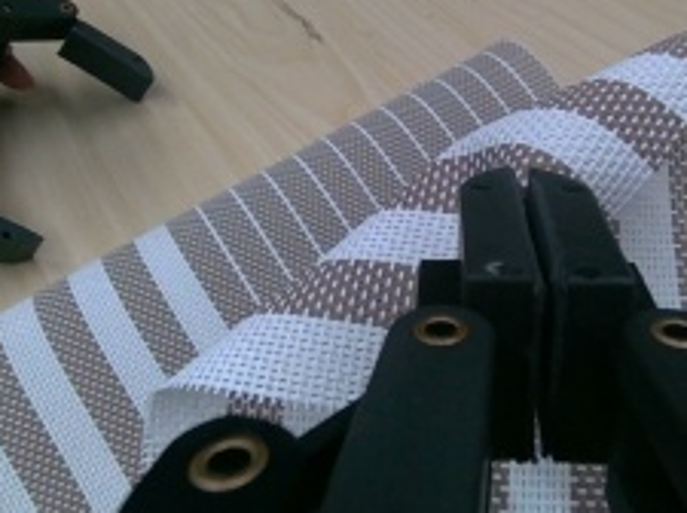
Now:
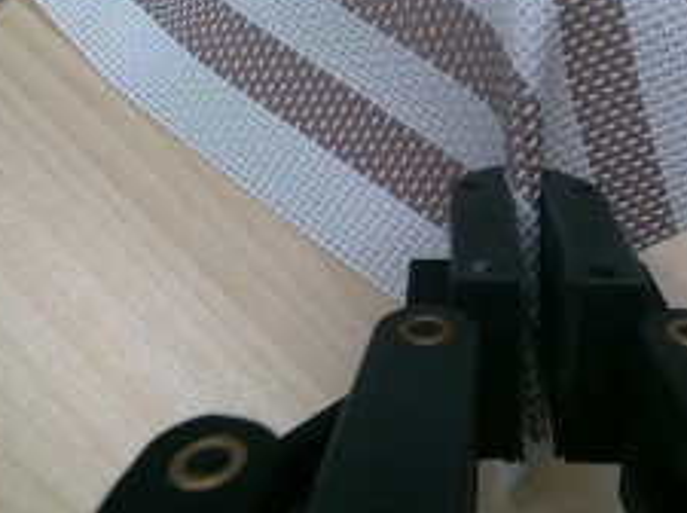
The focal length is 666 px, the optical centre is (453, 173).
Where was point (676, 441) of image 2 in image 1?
on the gripper
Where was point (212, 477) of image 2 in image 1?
on the gripper
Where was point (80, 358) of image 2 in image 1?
out of view
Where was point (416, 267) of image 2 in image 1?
on the gripper
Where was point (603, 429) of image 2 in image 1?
on the gripper
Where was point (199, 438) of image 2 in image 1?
on the gripper
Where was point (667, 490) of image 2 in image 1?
on the gripper
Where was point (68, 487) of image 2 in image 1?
out of view
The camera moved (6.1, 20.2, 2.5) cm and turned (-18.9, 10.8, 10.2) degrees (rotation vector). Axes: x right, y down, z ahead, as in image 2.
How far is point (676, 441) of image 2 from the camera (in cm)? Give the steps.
In image 1: it moves with the camera, so can't triangulate
Estimated depth ≈ 5.9 cm
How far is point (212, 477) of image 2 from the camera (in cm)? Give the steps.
In image 1: it moves with the camera, so can't triangulate
Estimated depth ≈ 5.2 cm
